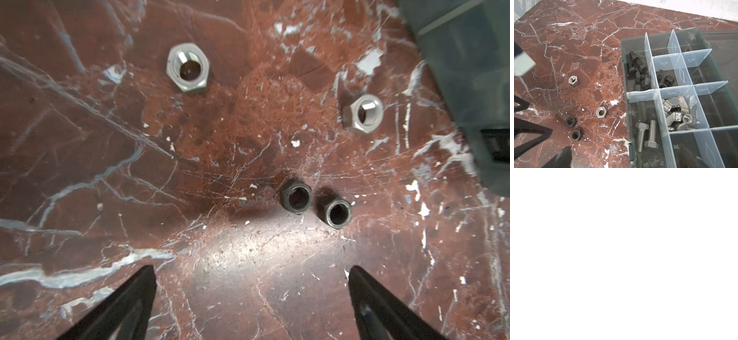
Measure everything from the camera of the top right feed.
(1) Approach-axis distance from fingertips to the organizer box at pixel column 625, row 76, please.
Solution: Approximately 15.7 centimeters
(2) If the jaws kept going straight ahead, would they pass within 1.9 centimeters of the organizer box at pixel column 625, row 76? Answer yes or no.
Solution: Yes
